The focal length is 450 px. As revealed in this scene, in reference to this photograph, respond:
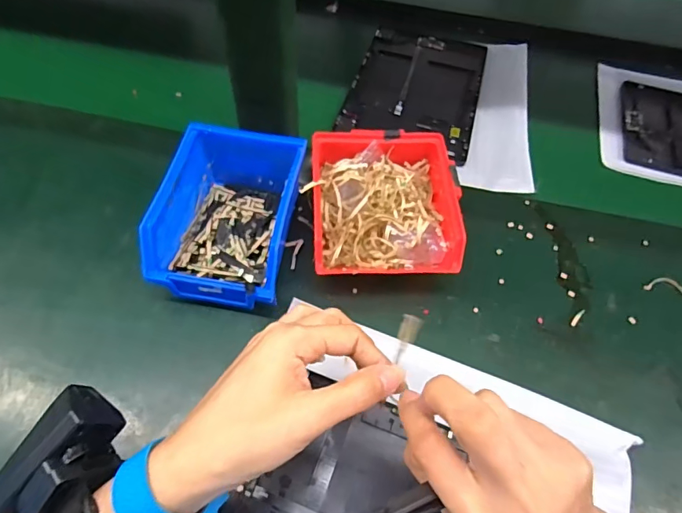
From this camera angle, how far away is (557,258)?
0.43 meters

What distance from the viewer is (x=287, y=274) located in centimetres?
40.7

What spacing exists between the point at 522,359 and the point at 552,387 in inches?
1.21

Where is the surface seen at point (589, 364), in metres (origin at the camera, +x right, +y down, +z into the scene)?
(0.207, 0.090, 0.378)

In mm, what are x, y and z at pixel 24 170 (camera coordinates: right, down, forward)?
(-315, -86, 454)

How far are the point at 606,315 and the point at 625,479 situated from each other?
13.8cm

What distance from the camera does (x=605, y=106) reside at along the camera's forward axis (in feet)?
1.86

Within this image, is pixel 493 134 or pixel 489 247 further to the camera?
pixel 493 134

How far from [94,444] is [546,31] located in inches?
44.65

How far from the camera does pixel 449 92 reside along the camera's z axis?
1.861 ft

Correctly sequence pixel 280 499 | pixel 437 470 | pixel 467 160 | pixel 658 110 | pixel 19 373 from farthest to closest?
pixel 658 110
pixel 467 160
pixel 19 373
pixel 280 499
pixel 437 470

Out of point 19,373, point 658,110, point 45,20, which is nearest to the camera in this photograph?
point 19,373

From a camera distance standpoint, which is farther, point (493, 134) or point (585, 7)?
point (585, 7)

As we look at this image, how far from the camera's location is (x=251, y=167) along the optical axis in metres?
0.44

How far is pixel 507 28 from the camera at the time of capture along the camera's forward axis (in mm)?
1042

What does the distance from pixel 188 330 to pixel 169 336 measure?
1.6 cm

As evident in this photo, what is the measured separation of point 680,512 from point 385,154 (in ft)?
1.18

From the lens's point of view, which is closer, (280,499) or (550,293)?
(280,499)

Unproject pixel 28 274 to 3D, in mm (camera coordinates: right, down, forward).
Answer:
(-270, 16, 394)

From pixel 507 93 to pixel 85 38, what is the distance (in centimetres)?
86.1

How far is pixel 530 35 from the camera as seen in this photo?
102.1cm

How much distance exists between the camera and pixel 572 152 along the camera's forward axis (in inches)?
20.73

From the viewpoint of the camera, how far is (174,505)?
206 millimetres
